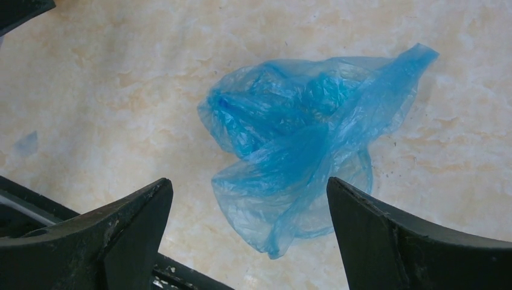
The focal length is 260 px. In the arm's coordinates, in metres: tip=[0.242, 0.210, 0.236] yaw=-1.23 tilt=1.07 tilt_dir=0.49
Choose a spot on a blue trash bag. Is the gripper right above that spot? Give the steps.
Blue trash bag: pixel (296, 114)
Spot straight below the gripper: (285, 188)
Offset right in the picture: about 0.012 m
Offset up in the picture: about 0.094 m
Picture right, in the arm's axes = (cos(yaw), sin(yaw)) = (cos(-1.23), sin(-1.23)) = (0.334, -0.942)
Picture up, in the arm's axes = (-sin(yaw), cos(yaw)) = (0.942, 0.334)
Move = offset right * picture right + offset up * picture up = 0.012 * (0.334, -0.942) + 0.094 * (0.942, 0.334) = (0.093, 0.020) m
New position = tip + move = (0.242, 0.210) + (0.093, 0.020) = (0.335, 0.230) m
Length of the move = sqrt(0.093^2 + 0.020^2) = 0.095 m
Lined up (within 0.02 m)? 0.095 >= 0.02, so no
